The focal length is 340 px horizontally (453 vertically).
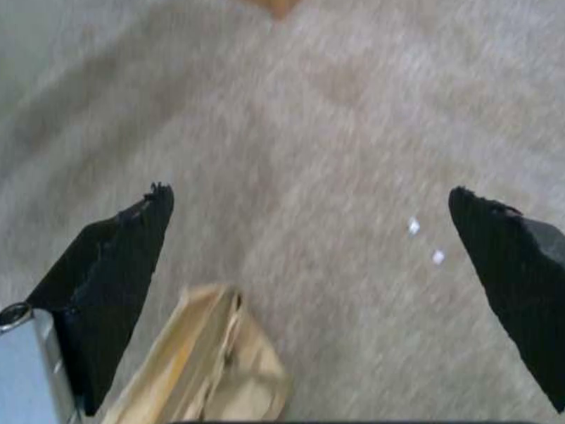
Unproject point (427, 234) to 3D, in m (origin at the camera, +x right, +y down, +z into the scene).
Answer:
(0.126, 0.014, 0.296)

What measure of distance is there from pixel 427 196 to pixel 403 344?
11.5cm

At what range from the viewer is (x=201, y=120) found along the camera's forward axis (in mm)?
385

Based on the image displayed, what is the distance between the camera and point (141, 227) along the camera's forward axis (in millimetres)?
97

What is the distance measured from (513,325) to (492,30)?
0.447 m

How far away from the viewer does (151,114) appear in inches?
15.58

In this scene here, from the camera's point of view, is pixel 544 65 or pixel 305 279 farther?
pixel 544 65

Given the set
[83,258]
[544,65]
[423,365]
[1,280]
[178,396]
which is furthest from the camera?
[544,65]

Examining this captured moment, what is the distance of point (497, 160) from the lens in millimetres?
331

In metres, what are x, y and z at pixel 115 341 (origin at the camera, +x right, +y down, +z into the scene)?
(-0.040, 0.023, 0.084)

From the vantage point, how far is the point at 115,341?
0.276ft

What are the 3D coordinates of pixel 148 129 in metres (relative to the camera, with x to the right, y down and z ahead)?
(-0.150, -0.070, 0.384)

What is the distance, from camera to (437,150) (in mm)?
342

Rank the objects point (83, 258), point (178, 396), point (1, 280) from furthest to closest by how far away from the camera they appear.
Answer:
1. point (1, 280)
2. point (178, 396)
3. point (83, 258)

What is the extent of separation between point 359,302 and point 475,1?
1.325ft

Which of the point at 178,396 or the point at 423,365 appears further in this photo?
the point at 423,365

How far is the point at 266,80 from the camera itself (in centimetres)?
41.4

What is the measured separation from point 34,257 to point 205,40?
283 millimetres

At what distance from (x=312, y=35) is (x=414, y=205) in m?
0.238

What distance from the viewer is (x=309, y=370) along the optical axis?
24.9cm

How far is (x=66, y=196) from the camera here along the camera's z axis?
0.344 m

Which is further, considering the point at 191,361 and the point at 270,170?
the point at 270,170

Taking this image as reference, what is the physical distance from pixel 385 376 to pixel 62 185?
334 mm
